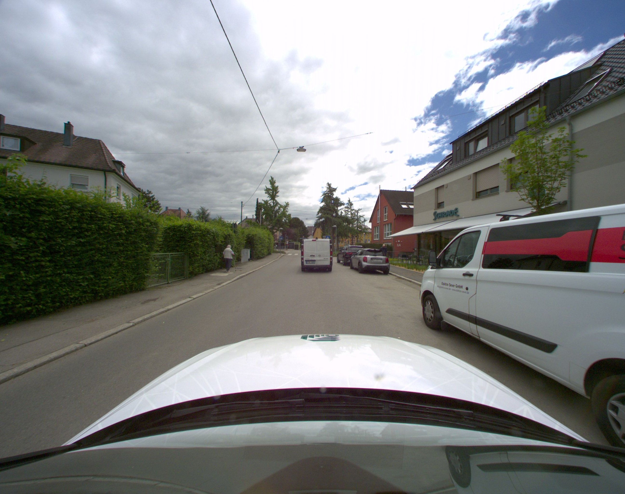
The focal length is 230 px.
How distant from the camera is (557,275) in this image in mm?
2254

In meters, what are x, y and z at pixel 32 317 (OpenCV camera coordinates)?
(-5.67, 1.41, 4.67)

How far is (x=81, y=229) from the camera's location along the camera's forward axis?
5338mm

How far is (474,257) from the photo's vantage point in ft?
11.2

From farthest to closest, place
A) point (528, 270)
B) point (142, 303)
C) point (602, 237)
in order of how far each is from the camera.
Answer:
point (142, 303), point (528, 270), point (602, 237)

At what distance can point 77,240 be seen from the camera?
5.22 m

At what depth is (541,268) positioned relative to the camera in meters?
2.41

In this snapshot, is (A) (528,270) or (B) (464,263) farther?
(B) (464,263)

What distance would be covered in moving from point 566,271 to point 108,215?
854cm

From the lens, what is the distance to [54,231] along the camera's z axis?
4.83 meters

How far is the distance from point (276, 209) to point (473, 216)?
3364cm

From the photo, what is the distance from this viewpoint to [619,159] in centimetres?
842

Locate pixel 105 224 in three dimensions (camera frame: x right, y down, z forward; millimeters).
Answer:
(-5256, -523, 5806)

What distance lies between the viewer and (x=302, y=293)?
7.42 metres

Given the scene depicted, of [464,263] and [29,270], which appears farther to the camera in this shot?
[29,270]

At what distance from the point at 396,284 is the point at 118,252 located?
951 cm

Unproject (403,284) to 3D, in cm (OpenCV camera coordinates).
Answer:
(360, 159, 975)

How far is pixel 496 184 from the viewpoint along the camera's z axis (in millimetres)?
13669

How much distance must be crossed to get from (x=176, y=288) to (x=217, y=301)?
2.76 metres

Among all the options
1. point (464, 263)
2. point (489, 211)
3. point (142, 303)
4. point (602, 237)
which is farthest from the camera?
point (489, 211)

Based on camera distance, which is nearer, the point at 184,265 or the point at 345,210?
the point at 184,265

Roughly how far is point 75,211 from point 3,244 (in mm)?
1259

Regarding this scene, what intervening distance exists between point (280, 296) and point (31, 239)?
5.25 m
